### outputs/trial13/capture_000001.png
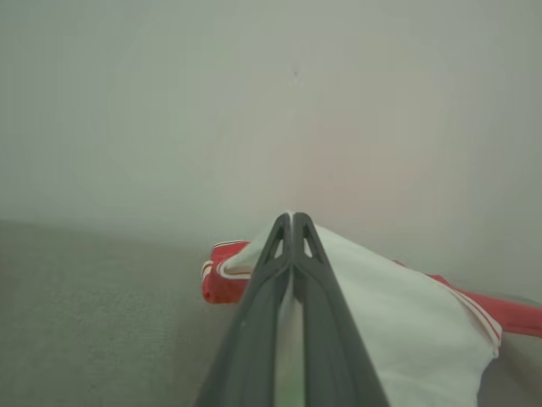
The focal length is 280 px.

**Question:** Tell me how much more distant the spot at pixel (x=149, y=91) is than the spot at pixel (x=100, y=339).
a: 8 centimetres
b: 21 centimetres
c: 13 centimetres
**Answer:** b

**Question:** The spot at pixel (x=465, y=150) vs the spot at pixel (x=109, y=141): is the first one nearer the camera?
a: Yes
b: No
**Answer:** b

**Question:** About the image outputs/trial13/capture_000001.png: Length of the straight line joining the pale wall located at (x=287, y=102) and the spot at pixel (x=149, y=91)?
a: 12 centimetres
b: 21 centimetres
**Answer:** b

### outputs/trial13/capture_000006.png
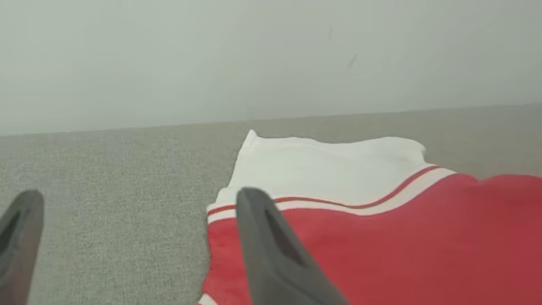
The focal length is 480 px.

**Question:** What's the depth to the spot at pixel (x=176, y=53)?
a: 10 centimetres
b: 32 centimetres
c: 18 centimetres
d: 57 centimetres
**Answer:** d

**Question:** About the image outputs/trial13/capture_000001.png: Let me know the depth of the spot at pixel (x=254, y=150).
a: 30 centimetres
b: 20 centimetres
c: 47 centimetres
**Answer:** c

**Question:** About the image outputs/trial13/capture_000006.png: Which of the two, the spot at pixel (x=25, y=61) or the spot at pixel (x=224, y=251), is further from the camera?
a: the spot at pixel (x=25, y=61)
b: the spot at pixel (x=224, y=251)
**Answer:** a

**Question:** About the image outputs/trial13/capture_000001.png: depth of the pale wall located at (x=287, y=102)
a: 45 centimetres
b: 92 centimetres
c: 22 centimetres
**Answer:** a

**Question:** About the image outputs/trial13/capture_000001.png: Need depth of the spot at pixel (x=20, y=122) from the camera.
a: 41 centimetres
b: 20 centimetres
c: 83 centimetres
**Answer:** a

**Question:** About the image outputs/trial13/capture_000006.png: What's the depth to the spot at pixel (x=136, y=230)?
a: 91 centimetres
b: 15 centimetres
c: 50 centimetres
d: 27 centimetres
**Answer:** d

